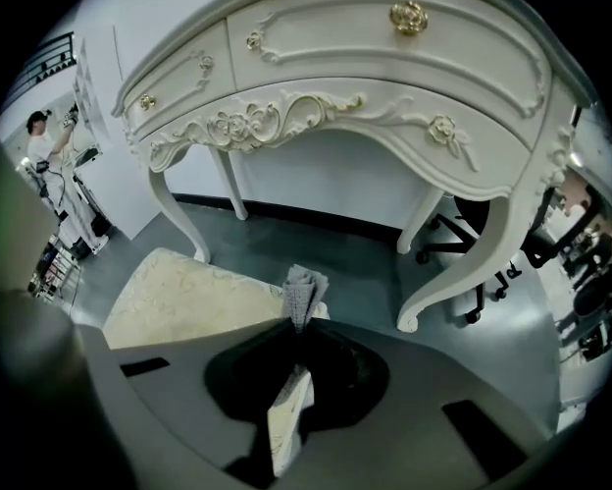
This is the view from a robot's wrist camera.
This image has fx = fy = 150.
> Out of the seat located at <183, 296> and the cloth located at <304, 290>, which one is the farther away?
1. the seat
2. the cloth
1. the seat
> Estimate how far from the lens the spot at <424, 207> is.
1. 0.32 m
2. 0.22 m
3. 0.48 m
3. 0.48 m
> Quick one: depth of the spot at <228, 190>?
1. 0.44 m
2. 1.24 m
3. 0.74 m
3. 0.74 m
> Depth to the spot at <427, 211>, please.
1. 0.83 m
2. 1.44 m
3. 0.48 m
3. 0.48 m
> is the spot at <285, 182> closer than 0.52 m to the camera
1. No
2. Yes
1. No
